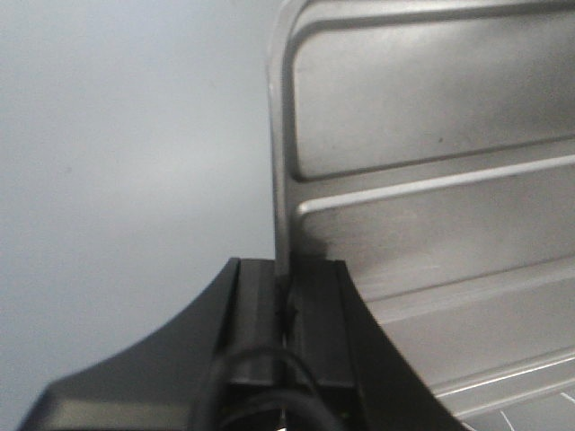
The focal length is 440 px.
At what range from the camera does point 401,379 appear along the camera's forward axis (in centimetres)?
7.1

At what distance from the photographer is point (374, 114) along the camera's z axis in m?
0.123

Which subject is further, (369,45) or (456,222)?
(456,222)

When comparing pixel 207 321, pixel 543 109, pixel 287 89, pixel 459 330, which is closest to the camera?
pixel 207 321

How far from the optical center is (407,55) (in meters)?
0.117

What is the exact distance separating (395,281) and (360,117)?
0.207 ft

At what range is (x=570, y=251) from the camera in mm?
163

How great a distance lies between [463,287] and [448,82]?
0.075 m

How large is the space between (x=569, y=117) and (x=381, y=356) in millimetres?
110

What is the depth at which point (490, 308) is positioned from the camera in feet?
0.548

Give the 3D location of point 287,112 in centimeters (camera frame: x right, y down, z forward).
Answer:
(0.3, -2.1, 11.0)

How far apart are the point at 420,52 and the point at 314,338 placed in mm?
80

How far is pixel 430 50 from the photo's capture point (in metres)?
0.119

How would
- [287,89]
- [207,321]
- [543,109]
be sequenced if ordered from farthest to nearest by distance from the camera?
[543,109] > [287,89] > [207,321]

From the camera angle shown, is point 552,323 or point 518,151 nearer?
point 518,151

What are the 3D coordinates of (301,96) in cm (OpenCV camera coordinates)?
(0.6, -2.5, 11.2)

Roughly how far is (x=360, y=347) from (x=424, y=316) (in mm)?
94

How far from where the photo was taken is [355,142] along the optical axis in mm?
128

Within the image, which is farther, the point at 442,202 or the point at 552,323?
the point at 552,323

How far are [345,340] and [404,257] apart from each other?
75 millimetres

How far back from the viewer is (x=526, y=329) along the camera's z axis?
175mm

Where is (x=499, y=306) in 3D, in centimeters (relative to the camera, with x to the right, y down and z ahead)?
(8.3, 4.1, 16.7)

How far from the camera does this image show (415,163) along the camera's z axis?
137 millimetres
